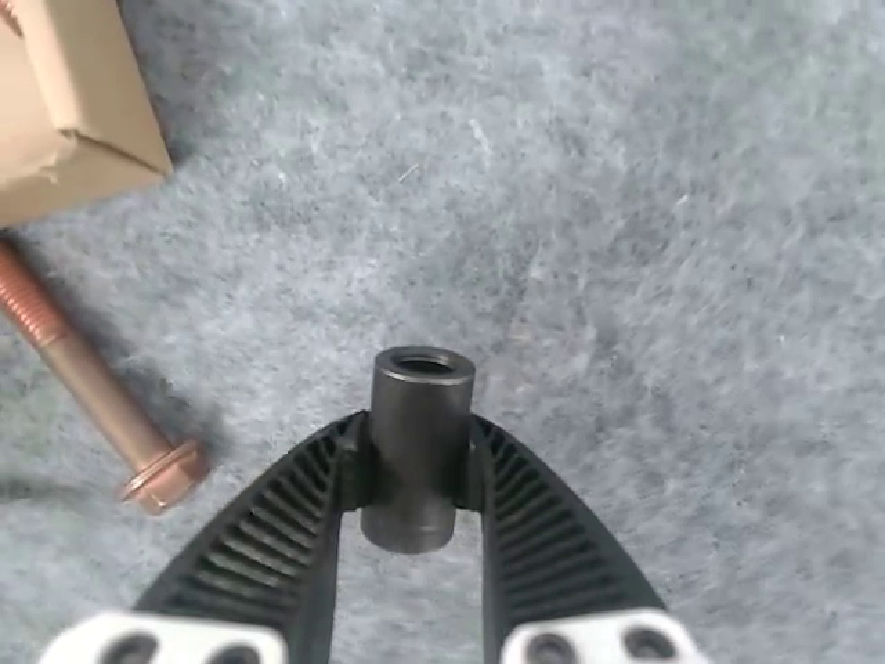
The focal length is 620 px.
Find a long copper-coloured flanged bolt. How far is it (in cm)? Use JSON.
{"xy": [82, 393], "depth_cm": 14.5}
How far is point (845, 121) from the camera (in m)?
0.144
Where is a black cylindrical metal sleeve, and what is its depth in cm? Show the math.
Position in the image: (421, 393)
Opposite edges: (410, 554), (429, 347)
Span in pixels = sqrt((429 - 410)**2 + (554 - 347)**2) = 208 px
Physical span ~ 4.1 cm
Depth = focal length * physical span / span in pixels = 620 * 4.1 / 208 = 12.2 cm
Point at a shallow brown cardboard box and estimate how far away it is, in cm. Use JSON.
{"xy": [68, 125], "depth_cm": 10.8}
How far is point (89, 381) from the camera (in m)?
0.146
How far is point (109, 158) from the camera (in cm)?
12.3
